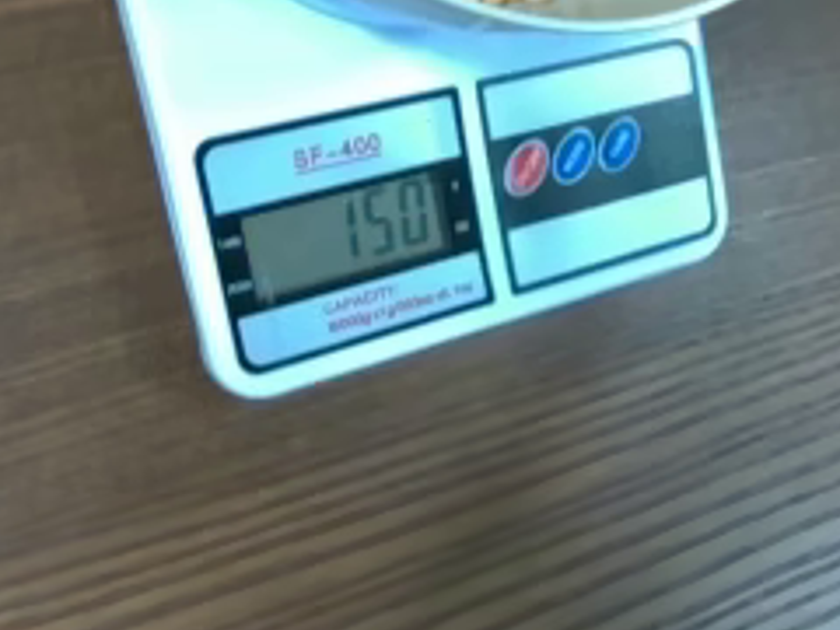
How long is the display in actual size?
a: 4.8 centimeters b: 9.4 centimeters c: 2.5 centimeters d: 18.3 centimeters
a
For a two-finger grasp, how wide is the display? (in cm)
2.0 centimeters
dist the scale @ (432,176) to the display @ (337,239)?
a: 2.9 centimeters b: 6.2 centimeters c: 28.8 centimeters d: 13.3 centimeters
a
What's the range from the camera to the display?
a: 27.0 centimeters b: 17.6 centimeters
a
